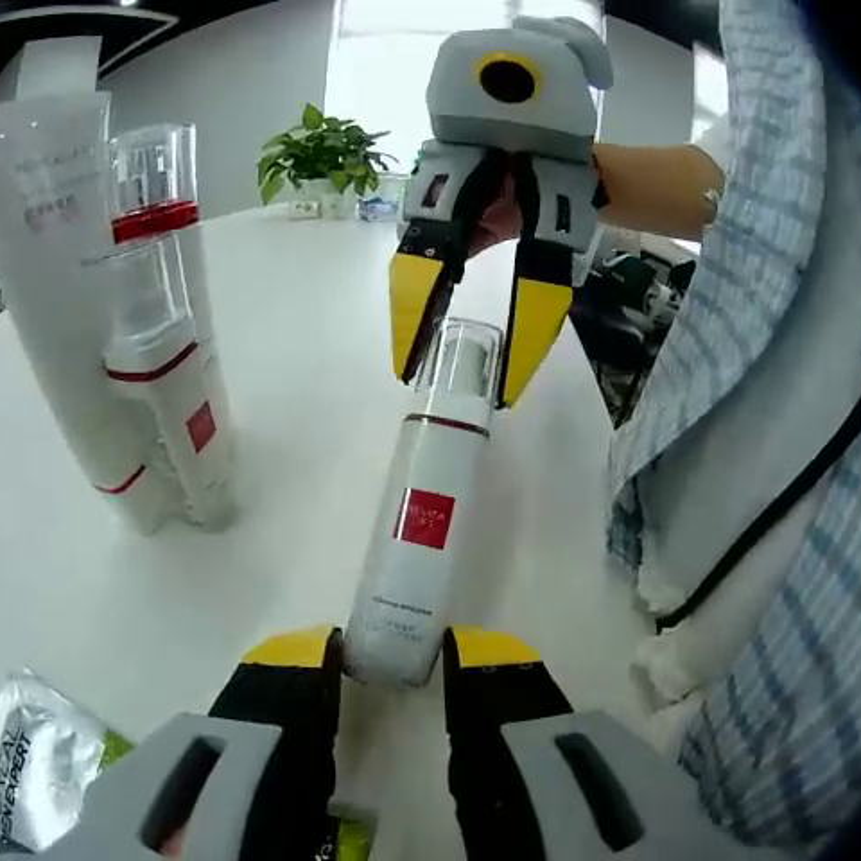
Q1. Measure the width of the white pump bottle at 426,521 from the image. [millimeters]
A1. Maybe 26 millimeters.

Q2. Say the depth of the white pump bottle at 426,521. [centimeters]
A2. Roughly 10.2 centimeters.

